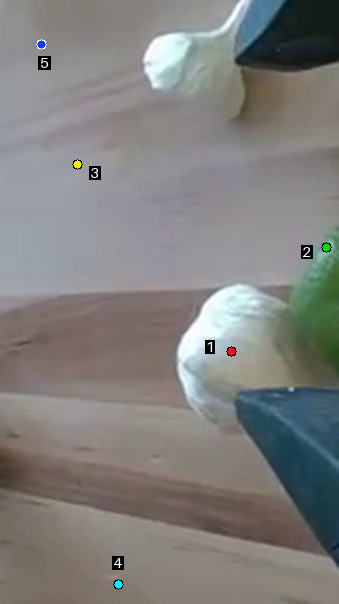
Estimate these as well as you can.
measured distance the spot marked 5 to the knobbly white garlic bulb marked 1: 18 cm
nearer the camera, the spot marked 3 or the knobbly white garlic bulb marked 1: the knobbly white garlic bulb marked 1
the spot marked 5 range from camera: 32 cm
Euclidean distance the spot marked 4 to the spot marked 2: 17 cm
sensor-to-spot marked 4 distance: 29 cm
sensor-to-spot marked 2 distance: 20 cm
